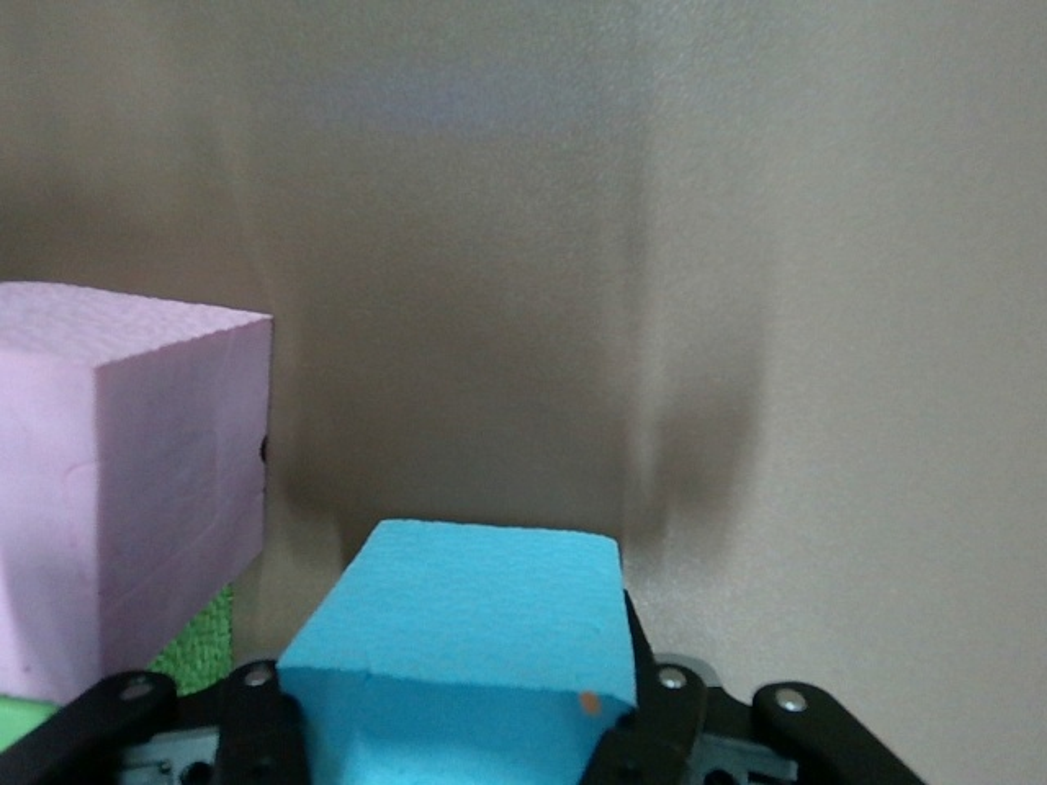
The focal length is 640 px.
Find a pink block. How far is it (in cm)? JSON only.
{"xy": [123, 493], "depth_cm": 10.5}
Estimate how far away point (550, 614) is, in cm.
11.5
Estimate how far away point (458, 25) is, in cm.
13.1
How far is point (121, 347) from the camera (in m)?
0.106
